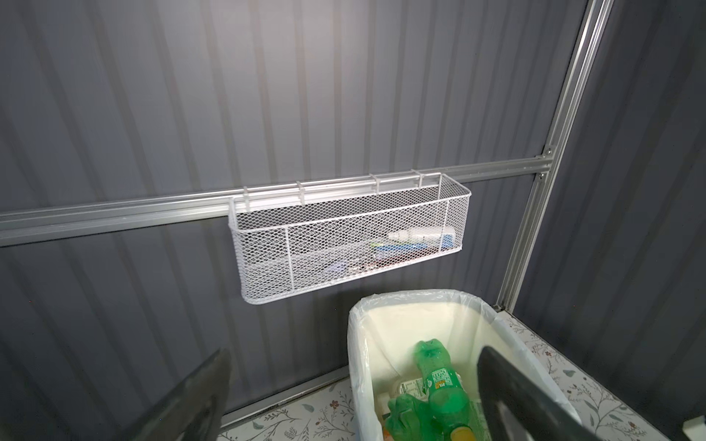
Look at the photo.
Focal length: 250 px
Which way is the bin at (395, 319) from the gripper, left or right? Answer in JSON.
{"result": "right"}
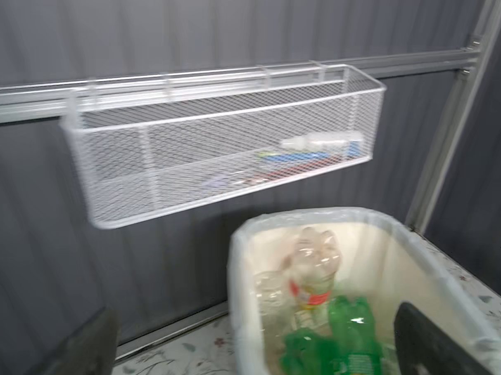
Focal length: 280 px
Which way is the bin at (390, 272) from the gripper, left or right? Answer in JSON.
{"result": "right"}
